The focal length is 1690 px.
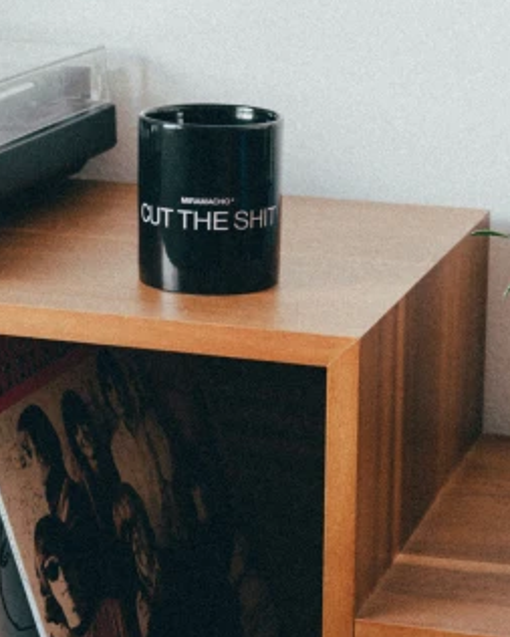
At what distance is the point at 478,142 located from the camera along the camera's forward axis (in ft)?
3.88

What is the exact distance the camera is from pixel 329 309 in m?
0.92

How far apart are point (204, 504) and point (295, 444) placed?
10cm

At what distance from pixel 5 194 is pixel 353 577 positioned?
34 centimetres

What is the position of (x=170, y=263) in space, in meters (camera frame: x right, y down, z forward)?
(-0.05, -0.03, 0.96)

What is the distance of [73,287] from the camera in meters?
0.97

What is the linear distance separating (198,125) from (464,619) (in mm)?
305

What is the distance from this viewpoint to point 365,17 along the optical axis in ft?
3.90

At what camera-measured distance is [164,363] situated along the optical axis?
1185 millimetres

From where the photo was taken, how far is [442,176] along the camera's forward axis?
3.93 ft

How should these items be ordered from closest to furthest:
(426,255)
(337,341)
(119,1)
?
(337,341)
(426,255)
(119,1)

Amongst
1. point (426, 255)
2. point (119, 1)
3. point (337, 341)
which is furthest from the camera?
point (119, 1)

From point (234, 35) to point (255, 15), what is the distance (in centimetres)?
2

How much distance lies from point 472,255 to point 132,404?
0.82 ft

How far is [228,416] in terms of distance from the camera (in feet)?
4.13

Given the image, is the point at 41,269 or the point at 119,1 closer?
the point at 41,269

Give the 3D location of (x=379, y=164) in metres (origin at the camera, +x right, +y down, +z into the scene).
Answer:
(0.09, -0.11, 1.21)

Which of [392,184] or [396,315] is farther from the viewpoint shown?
[392,184]

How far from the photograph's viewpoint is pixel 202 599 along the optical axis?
1161 millimetres

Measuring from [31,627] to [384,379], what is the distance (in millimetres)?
296

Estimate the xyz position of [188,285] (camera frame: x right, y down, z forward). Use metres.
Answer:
(-0.04, -0.02, 0.96)

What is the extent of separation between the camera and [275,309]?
36.5 inches

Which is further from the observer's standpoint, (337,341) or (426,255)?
(426,255)
